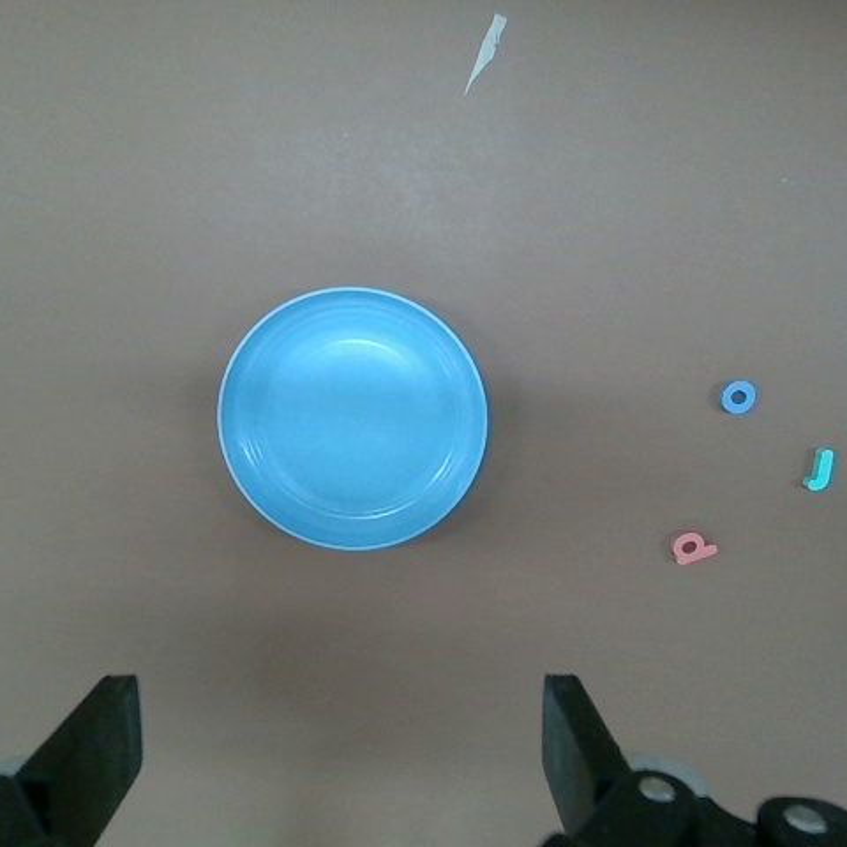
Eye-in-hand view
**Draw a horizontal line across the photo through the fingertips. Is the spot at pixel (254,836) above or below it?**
below

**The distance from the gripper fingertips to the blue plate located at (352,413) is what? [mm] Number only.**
364

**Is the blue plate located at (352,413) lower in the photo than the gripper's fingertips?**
no

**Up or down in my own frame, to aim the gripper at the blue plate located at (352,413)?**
up

